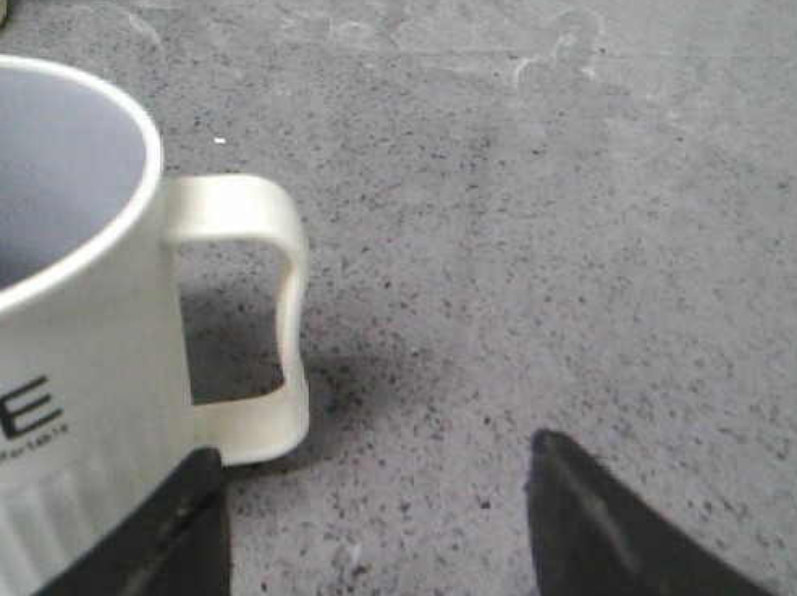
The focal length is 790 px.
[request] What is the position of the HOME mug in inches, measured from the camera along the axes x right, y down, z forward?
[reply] (-2.1, 0.7, 4.8)
